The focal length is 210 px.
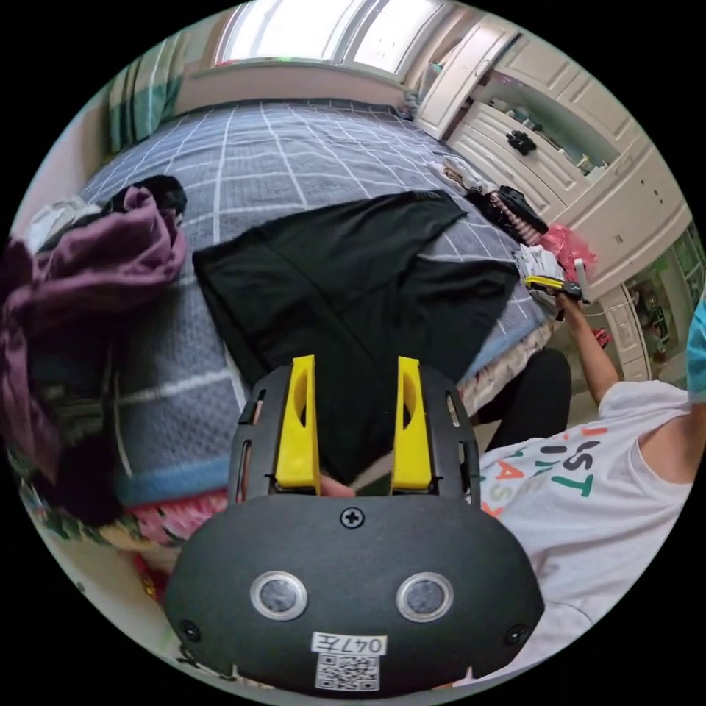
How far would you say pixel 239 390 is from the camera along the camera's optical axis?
0.207 m

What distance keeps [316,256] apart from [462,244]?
439 millimetres

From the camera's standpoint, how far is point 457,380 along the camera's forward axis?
0.301 meters

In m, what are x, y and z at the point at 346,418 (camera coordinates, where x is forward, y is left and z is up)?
(0.228, 0.011, -0.067)

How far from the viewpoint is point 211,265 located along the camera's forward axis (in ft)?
0.773

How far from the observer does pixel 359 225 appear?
1.189 feet

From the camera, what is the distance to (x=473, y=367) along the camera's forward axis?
0.332 metres

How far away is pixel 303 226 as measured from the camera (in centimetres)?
31.7

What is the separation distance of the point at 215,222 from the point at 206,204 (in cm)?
7.4

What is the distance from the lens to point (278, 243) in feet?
0.930

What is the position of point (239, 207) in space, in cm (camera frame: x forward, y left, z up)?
(29.2, 22.1, 28.8)

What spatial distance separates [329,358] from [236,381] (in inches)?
4.36

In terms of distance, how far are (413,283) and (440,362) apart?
143 mm

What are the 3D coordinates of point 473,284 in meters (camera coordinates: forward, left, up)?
(0.397, -0.258, 0.164)

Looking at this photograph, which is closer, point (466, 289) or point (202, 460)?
point (202, 460)

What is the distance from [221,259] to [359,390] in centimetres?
26.9

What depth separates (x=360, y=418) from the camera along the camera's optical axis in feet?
0.768

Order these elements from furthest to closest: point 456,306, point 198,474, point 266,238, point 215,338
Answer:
point 456,306, point 266,238, point 215,338, point 198,474

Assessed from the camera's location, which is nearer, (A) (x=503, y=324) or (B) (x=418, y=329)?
(B) (x=418, y=329)

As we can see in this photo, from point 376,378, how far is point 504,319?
0.406 m

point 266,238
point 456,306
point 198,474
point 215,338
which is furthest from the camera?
point 456,306

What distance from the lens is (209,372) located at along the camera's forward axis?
0.658ft

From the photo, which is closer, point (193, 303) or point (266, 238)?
point (193, 303)
